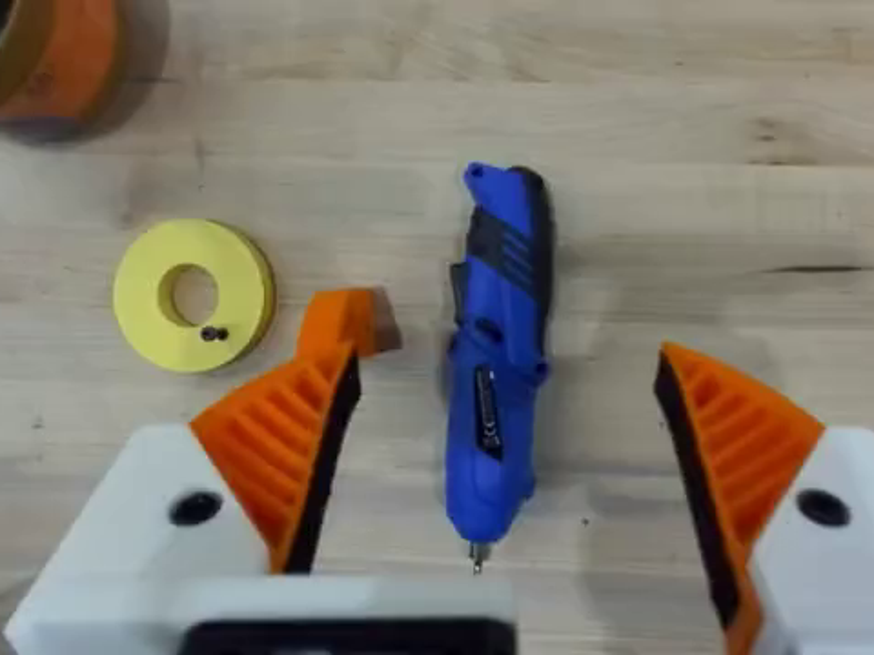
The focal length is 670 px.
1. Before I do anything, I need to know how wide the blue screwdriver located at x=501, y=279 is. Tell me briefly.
Just about 0.053 meters.
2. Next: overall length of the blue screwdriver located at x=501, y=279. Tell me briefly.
close to 0.198 meters
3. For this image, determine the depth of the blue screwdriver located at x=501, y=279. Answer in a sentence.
I'd say 0.348 meters.
